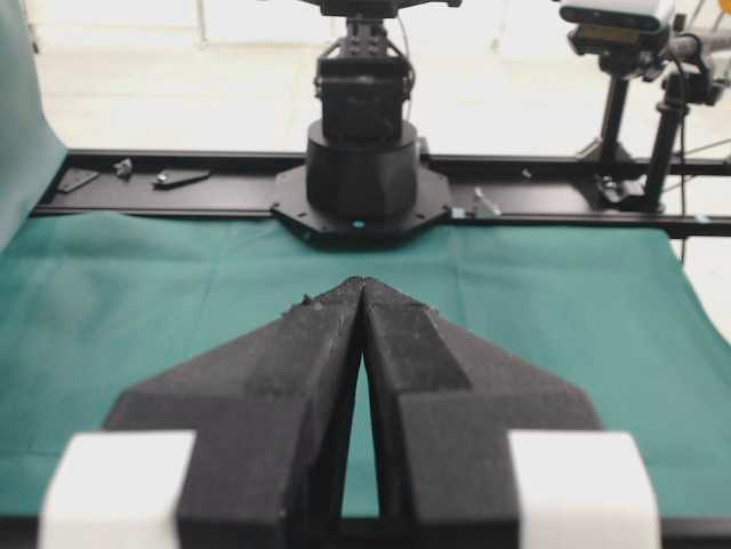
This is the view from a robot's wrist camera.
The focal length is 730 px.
Range to point [105, 462] (inches)? 2.1in
Taking depth into account, what's the distance between point [105, 462] and point [505, 299] (inches)? 23.7in
Quick one: depth of point [505, 299] (inches)? 25.0in
